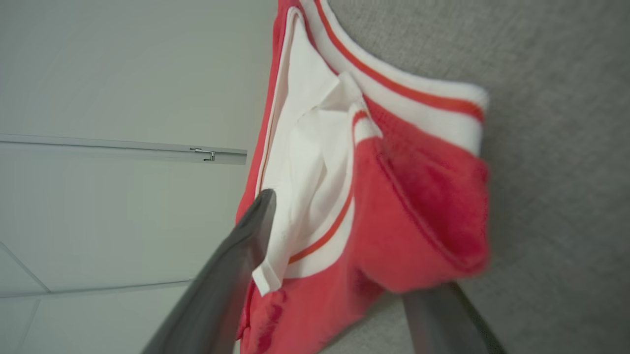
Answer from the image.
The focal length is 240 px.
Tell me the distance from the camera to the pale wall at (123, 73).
About 57.5 centimeters from the camera.
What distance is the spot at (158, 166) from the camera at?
About 77.3 centimeters from the camera.
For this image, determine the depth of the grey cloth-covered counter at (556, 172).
That's 5.2 centimeters.
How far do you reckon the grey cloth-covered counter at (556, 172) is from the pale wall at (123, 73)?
I get 77.8 centimeters.
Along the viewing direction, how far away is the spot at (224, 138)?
77.8 centimeters or so.
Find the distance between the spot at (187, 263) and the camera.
116.3 centimeters from the camera.
